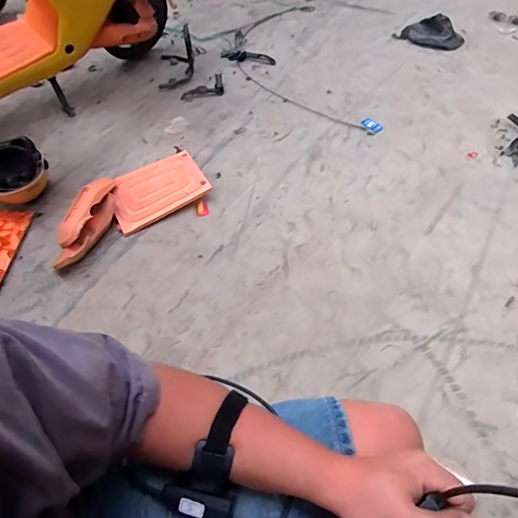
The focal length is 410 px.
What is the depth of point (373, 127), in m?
1.669
